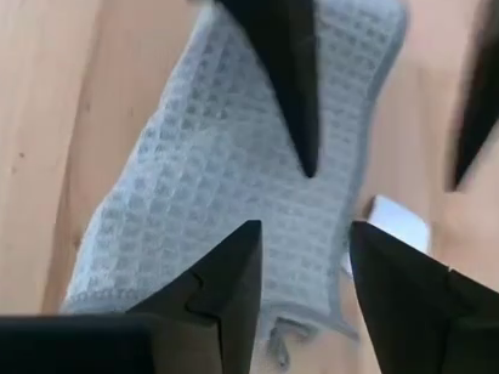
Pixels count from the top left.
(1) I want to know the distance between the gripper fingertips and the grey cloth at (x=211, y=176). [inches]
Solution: Looks like 2.1 in.
